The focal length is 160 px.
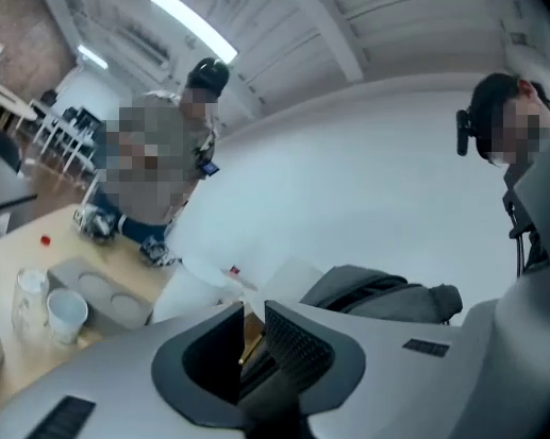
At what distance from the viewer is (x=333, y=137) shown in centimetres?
122.1

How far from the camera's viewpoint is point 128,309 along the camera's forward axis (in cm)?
24.8

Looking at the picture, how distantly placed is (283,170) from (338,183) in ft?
1.87

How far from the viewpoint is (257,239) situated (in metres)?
1.15

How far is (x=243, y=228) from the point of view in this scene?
132.8cm

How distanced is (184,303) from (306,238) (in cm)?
71.0

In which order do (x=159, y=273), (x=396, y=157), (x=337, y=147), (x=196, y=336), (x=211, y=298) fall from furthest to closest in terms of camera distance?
1. (x=337, y=147)
2. (x=396, y=157)
3. (x=159, y=273)
4. (x=211, y=298)
5. (x=196, y=336)

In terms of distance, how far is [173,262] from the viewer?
684 millimetres

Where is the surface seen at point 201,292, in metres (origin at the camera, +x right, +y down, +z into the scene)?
(-0.174, 0.178, 0.340)

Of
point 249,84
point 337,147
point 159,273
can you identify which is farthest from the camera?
point 249,84

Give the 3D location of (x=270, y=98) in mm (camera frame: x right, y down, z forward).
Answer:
(-30, -1978, 2266)

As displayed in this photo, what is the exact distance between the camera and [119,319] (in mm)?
208

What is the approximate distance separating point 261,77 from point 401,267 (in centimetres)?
279.8

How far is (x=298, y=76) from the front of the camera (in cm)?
168.9

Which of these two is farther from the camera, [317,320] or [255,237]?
[255,237]

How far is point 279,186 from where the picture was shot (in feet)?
4.32

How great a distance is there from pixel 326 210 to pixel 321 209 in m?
0.03

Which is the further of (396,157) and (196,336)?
(396,157)

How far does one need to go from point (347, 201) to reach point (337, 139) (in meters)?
0.62

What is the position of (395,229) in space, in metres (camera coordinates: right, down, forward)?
(0.537, 0.040, 0.639)

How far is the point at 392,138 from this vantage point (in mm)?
871

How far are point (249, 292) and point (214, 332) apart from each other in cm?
82.3

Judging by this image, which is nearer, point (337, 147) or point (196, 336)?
point (196, 336)
